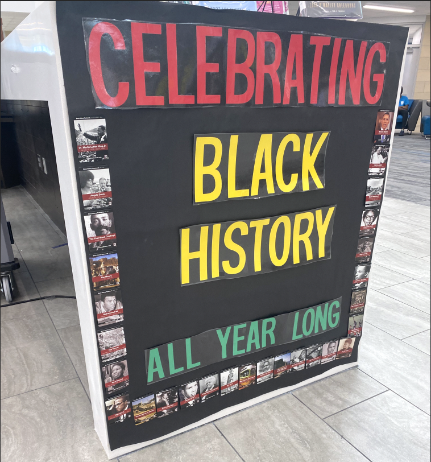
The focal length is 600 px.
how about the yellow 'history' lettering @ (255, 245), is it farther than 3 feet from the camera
yep
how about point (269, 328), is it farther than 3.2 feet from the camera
yep
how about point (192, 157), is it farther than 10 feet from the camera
nope
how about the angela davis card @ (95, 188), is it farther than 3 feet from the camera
yep
